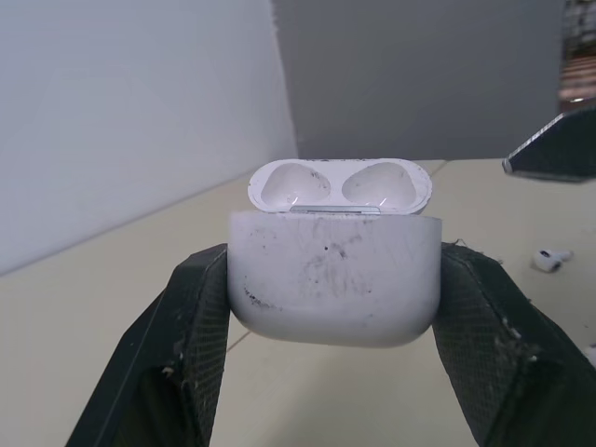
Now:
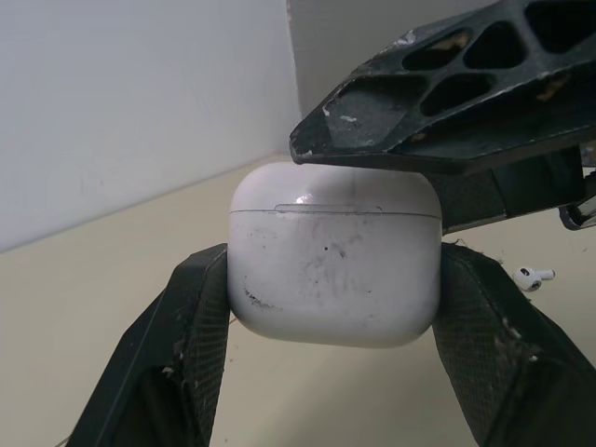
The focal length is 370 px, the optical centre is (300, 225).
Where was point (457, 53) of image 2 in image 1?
moved
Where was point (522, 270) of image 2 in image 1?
[542, 252]
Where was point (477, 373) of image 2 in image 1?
on the gripper
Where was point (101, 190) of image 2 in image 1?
[99, 207]
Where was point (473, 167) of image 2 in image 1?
moved
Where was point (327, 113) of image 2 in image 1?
moved
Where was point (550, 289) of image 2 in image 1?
[573, 269]
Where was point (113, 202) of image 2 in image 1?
[111, 218]
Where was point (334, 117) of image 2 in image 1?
moved
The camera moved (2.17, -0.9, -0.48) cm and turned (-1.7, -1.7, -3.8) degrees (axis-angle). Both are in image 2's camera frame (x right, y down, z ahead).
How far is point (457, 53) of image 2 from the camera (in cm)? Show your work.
Same point in image 1: it moved, so can't triangulate
Estimated depth ≈ 6.4 cm
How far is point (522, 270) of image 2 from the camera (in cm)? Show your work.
Same point in image 1: (542, 252)
Lens distortion: small
With the camera's turn undone = (542, 252) rotated by (1.7, 1.7, 3.8) degrees = (555, 258)
Disparity in x = 555 - 522 = 33 px
Pixels from centre = 555 - 300 = 255 px
Depth = (focal length * move right - pixels from centre * move ahead) / disparity = (370 * 2.17 - 255 * (-0.48)) / 33 = (802.9 - (-122.4)) / 33 = 925.3 / 33 = 28.0 cm
